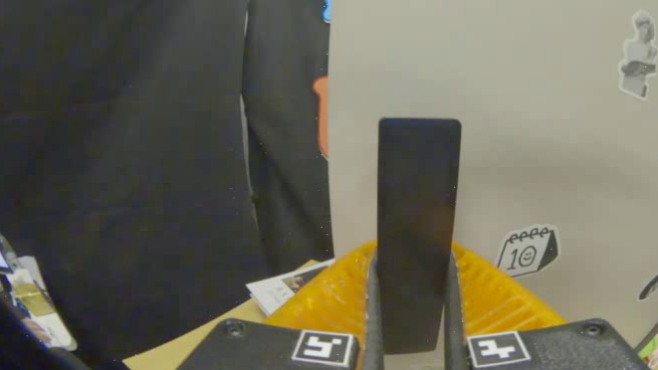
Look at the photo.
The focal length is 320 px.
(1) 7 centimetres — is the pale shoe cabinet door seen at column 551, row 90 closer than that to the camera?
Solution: nope
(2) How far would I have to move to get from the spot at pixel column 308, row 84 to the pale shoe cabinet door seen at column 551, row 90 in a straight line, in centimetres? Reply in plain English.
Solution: The distance separating the spot at pixel column 308, row 84 and the pale shoe cabinet door seen at column 551, row 90 is roughly 81.3 centimetres.
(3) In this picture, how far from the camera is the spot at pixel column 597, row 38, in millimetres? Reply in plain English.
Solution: The range from the camera to the spot at pixel column 597, row 38 is 128 millimetres.
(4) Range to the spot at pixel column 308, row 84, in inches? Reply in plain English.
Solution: The spot at pixel column 308, row 84 lies at roughly 35.0 inches from the camera.
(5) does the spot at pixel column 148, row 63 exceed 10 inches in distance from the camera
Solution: yep
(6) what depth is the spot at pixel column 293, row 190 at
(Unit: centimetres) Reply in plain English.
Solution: In this image, the depth of the spot at pixel column 293, row 190 is roughly 99.9 centimetres.
